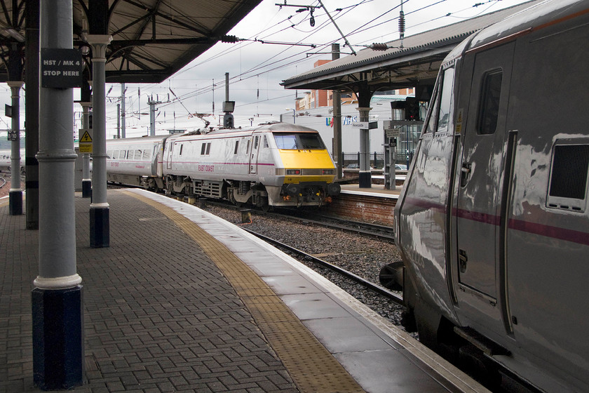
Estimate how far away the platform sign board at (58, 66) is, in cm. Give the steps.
Edges: (40, 68), (82, 68)
Real size ≈ 30.4 cm
Size in pixels = 82 − 40 = 42 px
Focal length ≈ 600 px
Depth = focal length × real size / size in pixels = 600 × 30.4 / 42 = 434.3 cm
